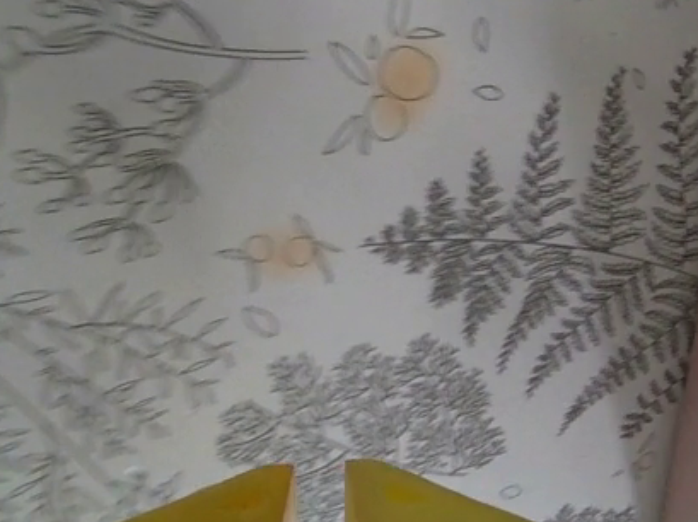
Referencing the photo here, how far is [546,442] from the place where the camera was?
0.185m

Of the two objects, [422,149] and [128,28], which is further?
[422,149]

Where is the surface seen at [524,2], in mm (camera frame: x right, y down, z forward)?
(37, -55, 142)

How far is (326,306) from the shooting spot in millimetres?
149

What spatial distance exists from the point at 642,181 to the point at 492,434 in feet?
0.244

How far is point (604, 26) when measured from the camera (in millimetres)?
150

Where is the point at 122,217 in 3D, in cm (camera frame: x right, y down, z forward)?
(-4.5, -0.9, 12.8)

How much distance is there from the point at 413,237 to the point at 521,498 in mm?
87

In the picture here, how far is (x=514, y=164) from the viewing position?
0.504ft

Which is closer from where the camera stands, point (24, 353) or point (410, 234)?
point (24, 353)

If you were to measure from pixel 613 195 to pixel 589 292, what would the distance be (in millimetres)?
25

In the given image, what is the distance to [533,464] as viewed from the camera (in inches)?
7.32

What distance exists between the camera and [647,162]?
166mm

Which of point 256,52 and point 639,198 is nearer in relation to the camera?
point 256,52

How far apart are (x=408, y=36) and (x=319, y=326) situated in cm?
6.5

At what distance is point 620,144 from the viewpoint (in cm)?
16.1

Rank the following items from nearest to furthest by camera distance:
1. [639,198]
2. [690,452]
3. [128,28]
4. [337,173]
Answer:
1. [128,28]
2. [337,173]
3. [639,198]
4. [690,452]

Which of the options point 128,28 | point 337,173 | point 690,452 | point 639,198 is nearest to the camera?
point 128,28

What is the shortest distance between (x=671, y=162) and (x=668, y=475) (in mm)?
98

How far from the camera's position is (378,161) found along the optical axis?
0.142 meters

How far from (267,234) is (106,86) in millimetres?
43

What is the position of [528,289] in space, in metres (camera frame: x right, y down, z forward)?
(0.044, 0.007, 0.166)

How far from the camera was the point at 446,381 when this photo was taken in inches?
6.58
